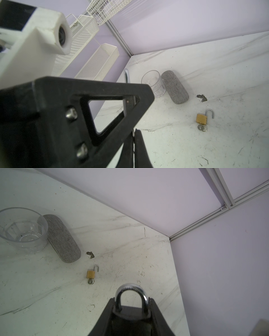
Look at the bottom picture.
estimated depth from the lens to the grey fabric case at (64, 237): 297 millimetres.
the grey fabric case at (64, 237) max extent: 163 millimetres.
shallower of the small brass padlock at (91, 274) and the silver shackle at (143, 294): The silver shackle.
